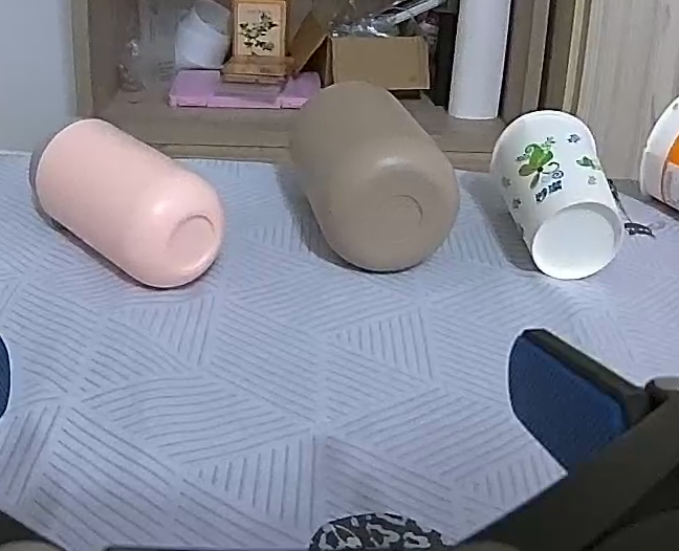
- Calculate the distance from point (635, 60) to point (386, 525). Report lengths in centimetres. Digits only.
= 61.7
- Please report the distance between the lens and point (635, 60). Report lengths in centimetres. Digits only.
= 72.7
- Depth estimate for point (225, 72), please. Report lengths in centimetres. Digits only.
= 87.5
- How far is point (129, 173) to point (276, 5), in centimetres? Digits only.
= 61.9
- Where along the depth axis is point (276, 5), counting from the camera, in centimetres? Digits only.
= 92.0
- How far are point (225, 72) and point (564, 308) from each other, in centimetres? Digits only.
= 59.5
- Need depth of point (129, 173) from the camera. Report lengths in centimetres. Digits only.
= 36.9
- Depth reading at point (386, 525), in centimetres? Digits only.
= 26.5
